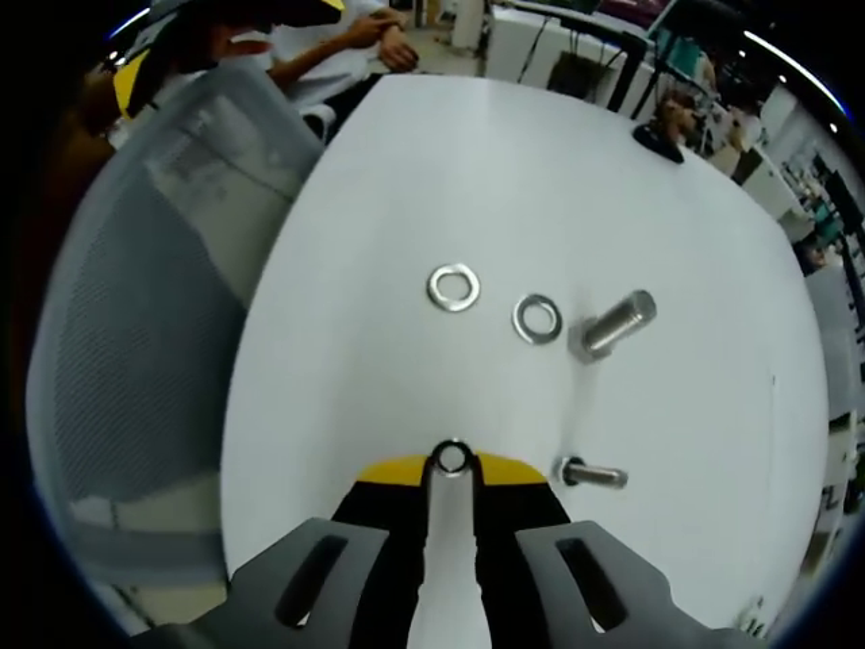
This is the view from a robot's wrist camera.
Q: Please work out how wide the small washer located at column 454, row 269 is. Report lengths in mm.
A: approximately 35mm
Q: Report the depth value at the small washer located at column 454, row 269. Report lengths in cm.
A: approximately 20cm
